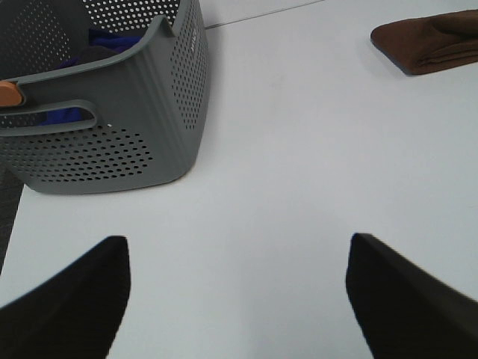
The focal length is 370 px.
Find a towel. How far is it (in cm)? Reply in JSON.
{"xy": [429, 43], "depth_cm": 51.1}
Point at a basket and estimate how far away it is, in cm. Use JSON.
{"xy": [128, 141], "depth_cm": 38.4}
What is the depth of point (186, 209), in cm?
44.3
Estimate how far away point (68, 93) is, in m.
0.32
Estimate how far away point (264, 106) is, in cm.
53.6
